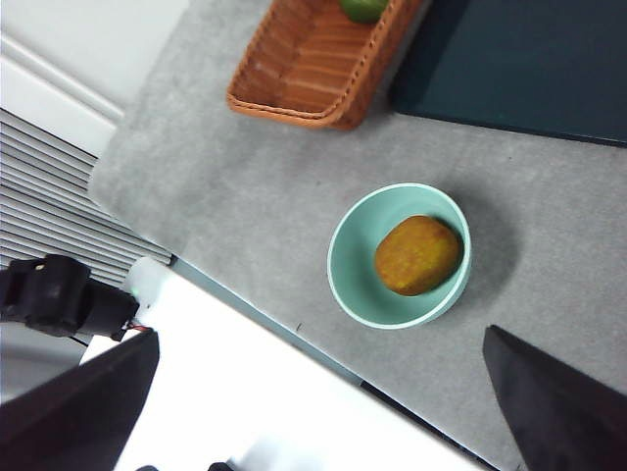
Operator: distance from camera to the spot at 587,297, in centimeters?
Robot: 31.6cm.
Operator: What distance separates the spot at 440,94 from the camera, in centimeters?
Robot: 43.6cm.
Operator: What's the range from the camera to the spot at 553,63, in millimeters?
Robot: 384mm.
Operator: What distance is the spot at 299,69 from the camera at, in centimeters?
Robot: 56.0cm.
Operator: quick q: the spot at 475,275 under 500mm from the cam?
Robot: Yes.
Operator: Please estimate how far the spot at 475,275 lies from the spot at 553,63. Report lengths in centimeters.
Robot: 19.7cm.
